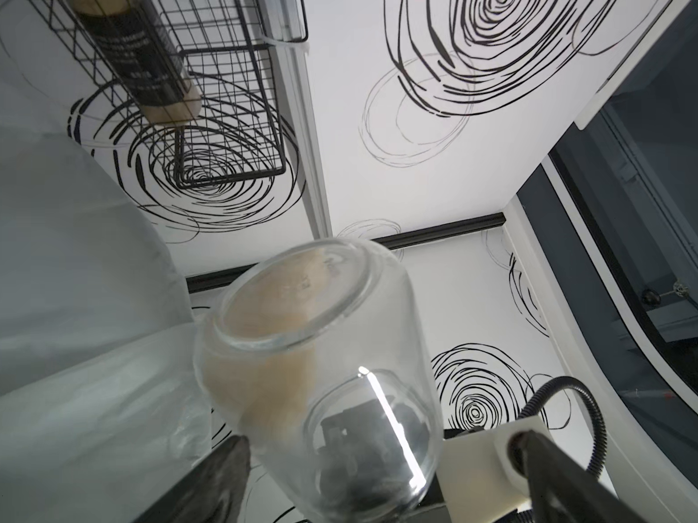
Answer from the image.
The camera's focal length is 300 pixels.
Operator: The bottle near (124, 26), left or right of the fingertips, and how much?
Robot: Left 13.5 cm.
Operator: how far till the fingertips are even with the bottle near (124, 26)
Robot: 13.0 cm.
